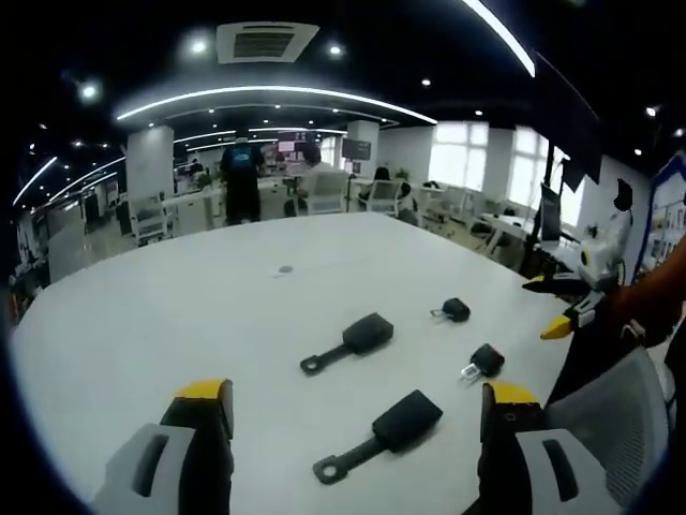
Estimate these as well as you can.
How far is it from the point at column 224, row 100 over to the point at column 460, row 307?
a: 207.6 inches b: 127.9 inches
a

Which object, the point at column 368, row 122 or the point at column 224, row 100, has more distance to the camera?
a: the point at column 368, row 122 b: the point at column 224, row 100
a

What's the depth to the point at column 460, row 307?
a: 33.9 inches b: 16.3 inches
b

The point at column 368, row 122 is how far from the point at column 452, row 398?
a: 483.5 inches b: 260.7 inches
b

Distance of the point at column 267, row 405 from the lens?
a: 2.2 inches b: 4.5 inches c: 9.1 inches
c

Quick one: depth of the point at column 481, row 186?
a: 330.4 inches b: 690.9 inches c: 158.0 inches
c

